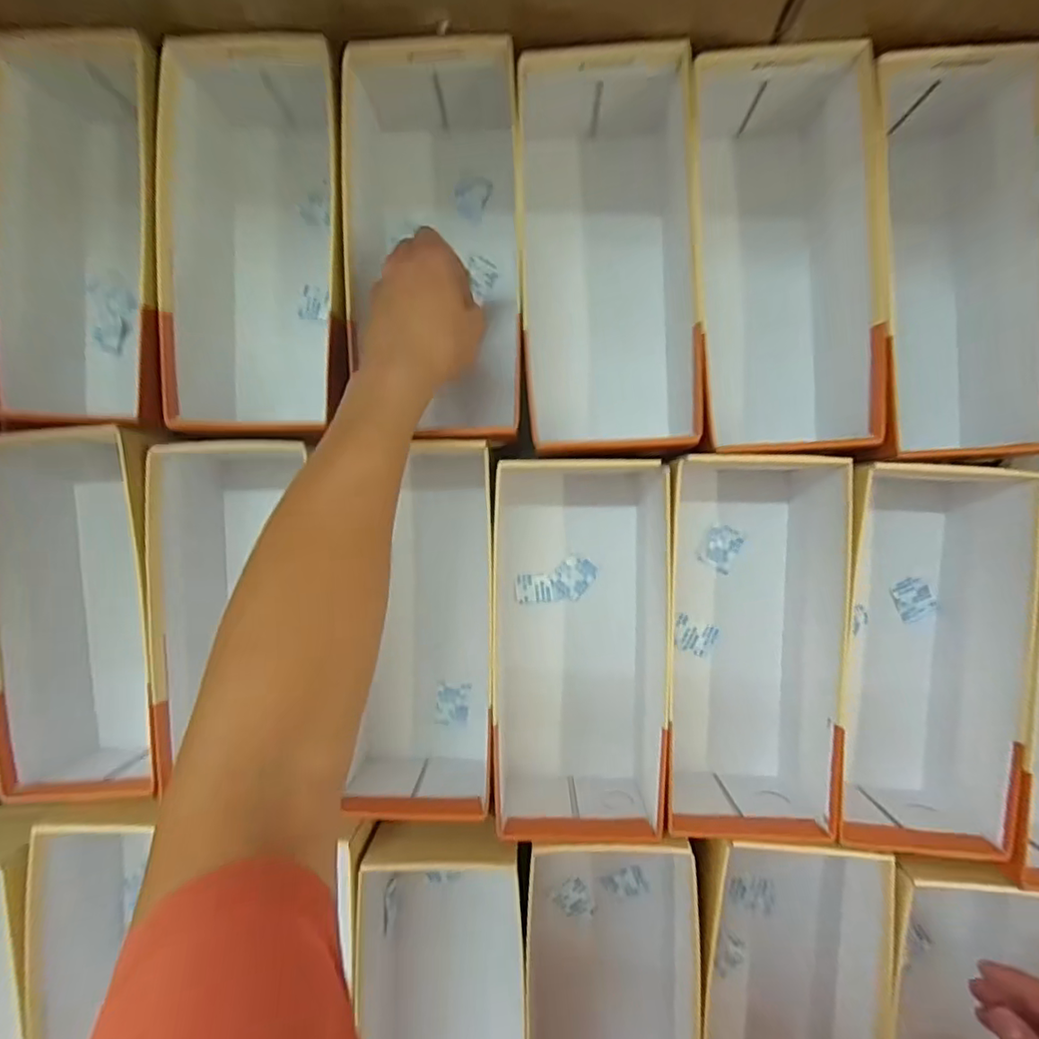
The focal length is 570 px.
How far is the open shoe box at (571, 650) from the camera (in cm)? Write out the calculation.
Edge pixels: (581, 459), (581, 843)
Actual size ≈ 30.7 cm
Size in the image = 843 - 459 = 384 px
Depth = focal length * actual size / size in the image = 570 * 30.7 / 384 = 45.6 cm
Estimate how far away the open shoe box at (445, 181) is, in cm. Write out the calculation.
Edge pixels: (421, 37), (432, 436)
Actual size ≈ 31.6 cm
Size in the image = sqrt((432 - 421)^2 + (436 - 37)^2) = 399 px
Depth = focal length * actual size / size in the image = 570 * 31.6 / 399 = 45.1 cm
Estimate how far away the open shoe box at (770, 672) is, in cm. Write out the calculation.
Edge pixels: (765, 456), (758, 841)
Actual size ≈ 30.4 cm
Size in the image = sqrt((765 - 758)^2 + (841 - 456)^2) = 385 px
Depth = focal length * actual size / size in the image = 570 * 30.4 / 385 = 45.0 cm
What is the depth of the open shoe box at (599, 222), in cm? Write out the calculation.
Edge pixels: (601, 46), (617, 454)
Actual size ≈ 32.1 cm
Size in the image = sqrt((617 - 601)^2 + (454 - 46)^2) = 408 px
Depth = focal length * actual size / size in the image = 570 * 32.1 / 408 = 44.8 cm
